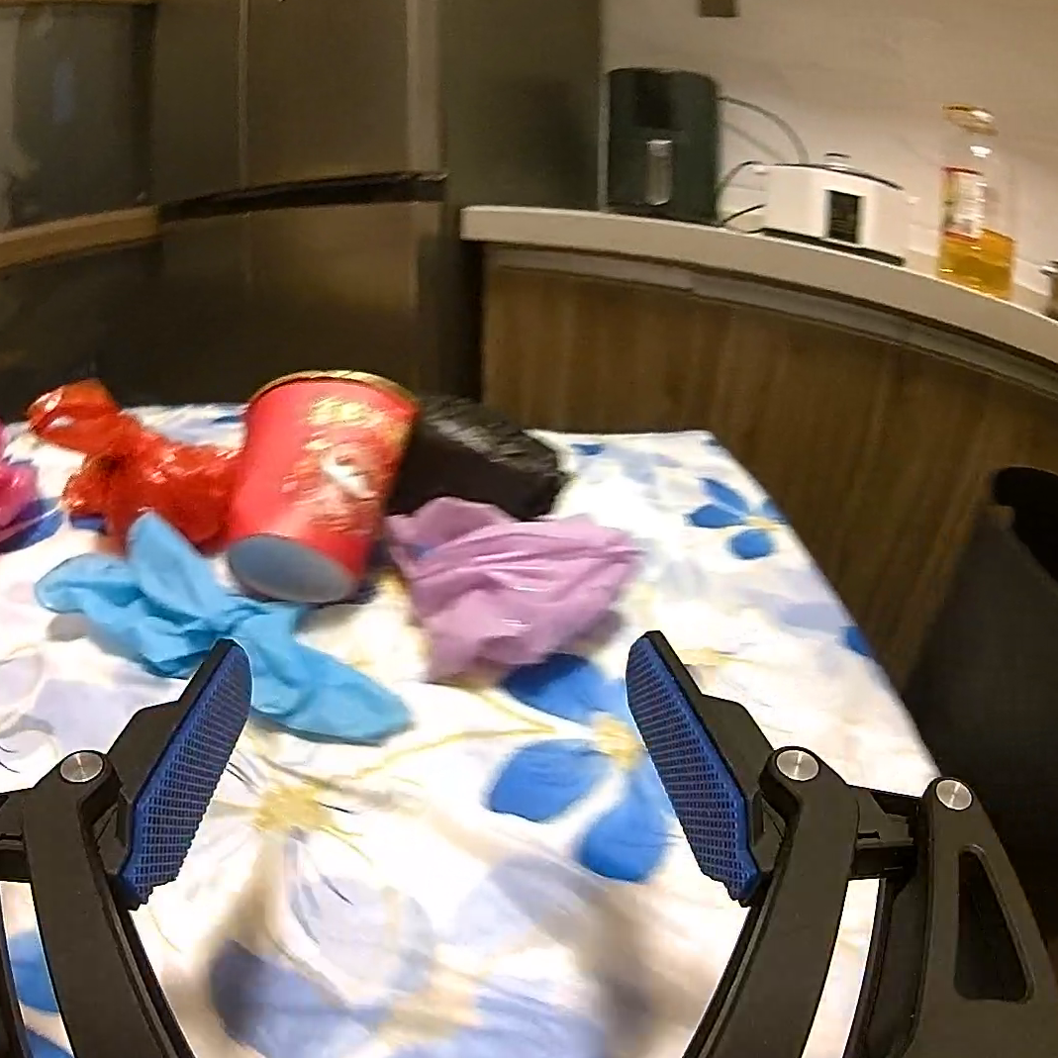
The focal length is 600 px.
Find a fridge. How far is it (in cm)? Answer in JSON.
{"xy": [377, 43], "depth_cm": 65.7}
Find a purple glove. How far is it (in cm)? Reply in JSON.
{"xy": [504, 593], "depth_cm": 20.1}
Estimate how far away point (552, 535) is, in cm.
21.5
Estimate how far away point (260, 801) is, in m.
0.159
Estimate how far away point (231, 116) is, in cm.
85.7
